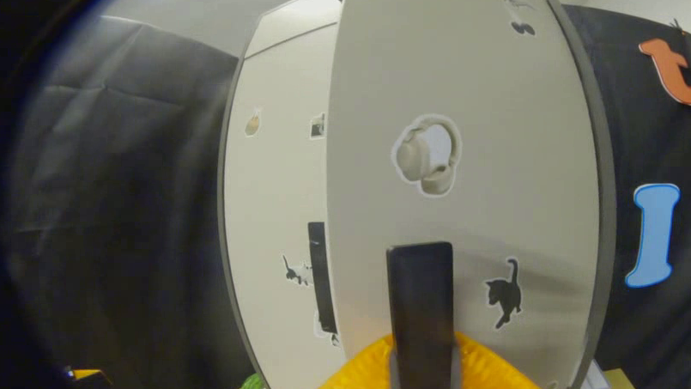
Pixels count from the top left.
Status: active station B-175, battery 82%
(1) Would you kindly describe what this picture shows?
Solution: A wide-angle view shows a pale two-door cabinet or fridge decorated with stickers, with dark handles, yellow gripper parts at the bottom edge, and black-covered walls on either side with colourful letters on the right.
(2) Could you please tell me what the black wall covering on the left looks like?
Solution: It is plain black with visible creases and wrinkles.
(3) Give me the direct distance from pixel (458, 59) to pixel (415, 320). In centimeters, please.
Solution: 18.5 centimeters
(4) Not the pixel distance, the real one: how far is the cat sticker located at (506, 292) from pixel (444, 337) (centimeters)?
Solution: 6.5 centimeters
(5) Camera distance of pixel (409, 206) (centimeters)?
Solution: 15.1 centimeters
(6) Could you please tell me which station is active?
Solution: The active station is B-175.
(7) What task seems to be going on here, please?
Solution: The gripper appears to be reaching for a dark handle, perhaps to open or close a door.
